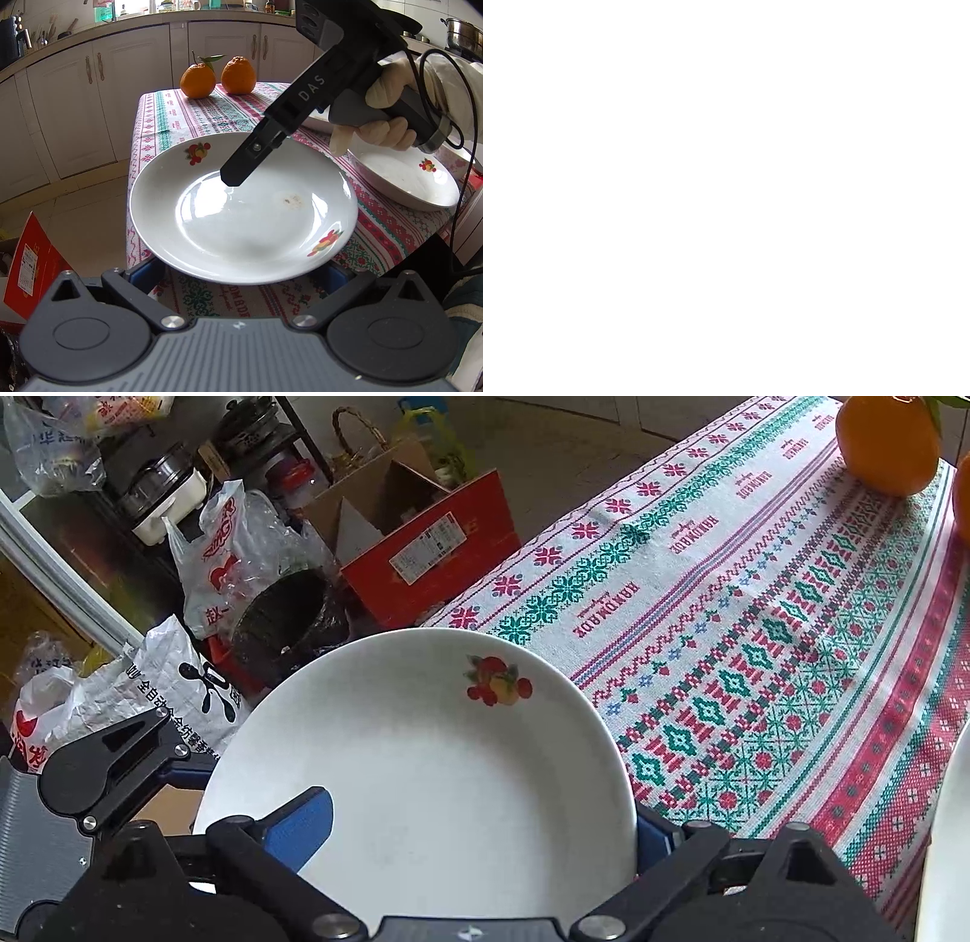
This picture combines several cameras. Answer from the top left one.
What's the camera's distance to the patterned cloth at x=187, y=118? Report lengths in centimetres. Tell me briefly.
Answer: It's roughly 35.8 centimeters from the lens.
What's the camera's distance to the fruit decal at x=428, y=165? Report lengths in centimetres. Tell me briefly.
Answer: It's roughly 24.5 centimeters from the lens.
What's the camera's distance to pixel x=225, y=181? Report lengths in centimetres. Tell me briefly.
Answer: It's roughly 15.9 centimeters from the lens.
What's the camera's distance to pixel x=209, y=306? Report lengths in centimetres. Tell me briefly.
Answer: It's roughly 12.7 centimeters from the lens.
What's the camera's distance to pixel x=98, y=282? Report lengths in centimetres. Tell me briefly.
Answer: It's roughly 8.4 centimeters from the lens.
